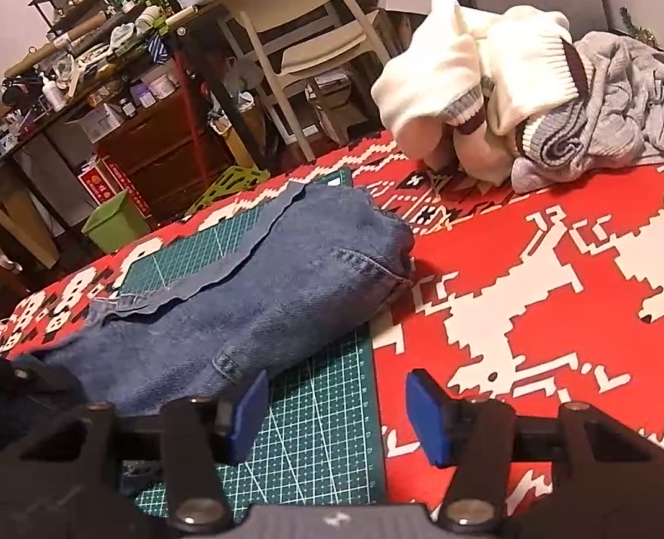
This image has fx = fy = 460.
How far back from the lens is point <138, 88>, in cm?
~173.1 centimeters
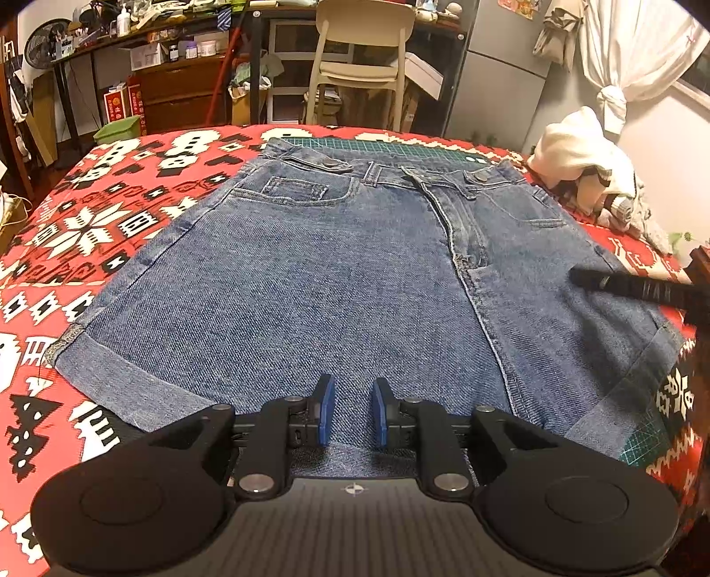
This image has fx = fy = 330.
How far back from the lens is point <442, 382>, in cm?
~17.9 centimeters
